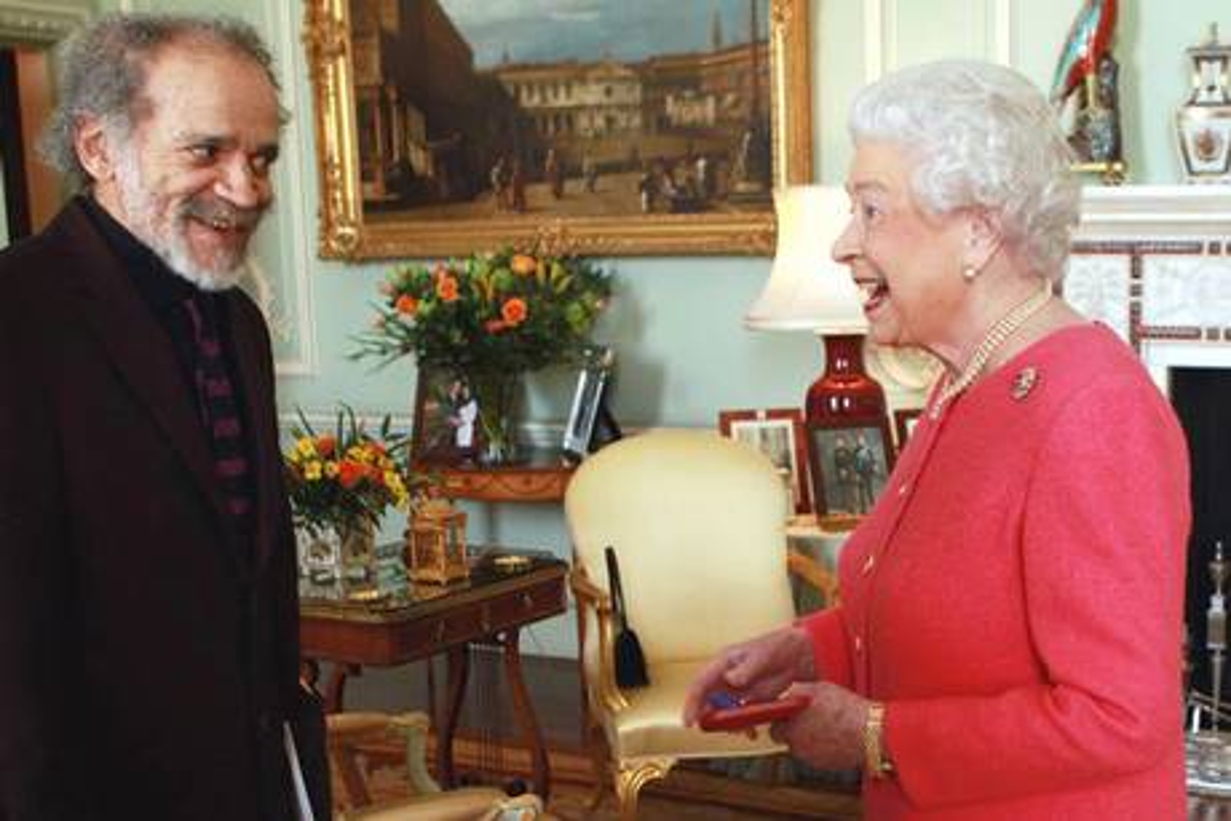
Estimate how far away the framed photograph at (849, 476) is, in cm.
419.1
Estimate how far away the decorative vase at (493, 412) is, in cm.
490.2
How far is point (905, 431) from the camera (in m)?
4.383
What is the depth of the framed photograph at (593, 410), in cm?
488.7
